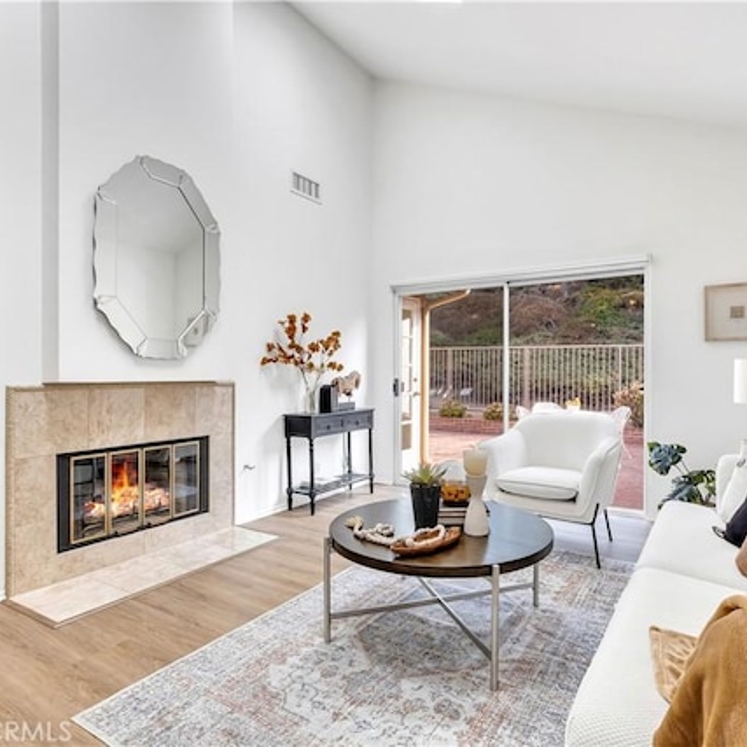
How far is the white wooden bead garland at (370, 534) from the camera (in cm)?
223.4
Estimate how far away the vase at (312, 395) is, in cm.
455.5
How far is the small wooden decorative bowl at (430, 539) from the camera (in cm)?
209.8
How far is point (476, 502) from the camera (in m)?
2.268
